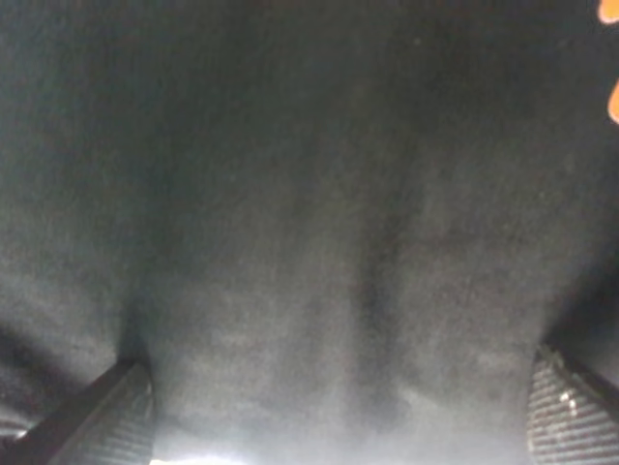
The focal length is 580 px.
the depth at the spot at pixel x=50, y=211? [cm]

10.5 centimeters

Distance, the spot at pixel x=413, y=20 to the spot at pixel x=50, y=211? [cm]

7.0 centimeters

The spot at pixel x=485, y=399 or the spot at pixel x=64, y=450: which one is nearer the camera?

The spot at pixel x=64, y=450

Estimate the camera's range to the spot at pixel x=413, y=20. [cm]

9.0 centimeters

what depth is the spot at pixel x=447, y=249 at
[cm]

11.0 centimeters

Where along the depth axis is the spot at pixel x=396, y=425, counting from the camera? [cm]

13.1 centimeters

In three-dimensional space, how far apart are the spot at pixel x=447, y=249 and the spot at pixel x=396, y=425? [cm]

4.5 centimeters

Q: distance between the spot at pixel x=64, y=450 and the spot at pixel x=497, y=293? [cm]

8.0 centimeters

